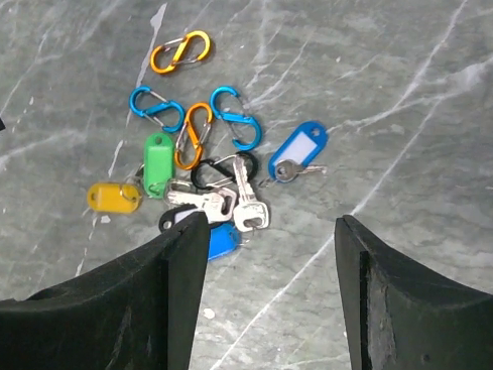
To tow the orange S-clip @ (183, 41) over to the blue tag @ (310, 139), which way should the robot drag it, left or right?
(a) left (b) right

b

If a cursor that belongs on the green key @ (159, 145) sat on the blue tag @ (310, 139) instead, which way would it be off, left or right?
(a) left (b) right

b

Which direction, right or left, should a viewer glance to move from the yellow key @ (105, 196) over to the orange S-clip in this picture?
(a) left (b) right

b

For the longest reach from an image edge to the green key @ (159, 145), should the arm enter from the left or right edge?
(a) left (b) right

b

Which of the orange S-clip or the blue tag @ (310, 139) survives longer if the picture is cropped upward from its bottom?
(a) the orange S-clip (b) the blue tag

a

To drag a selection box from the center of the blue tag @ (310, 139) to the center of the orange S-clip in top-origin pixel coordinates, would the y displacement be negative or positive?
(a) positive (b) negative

b

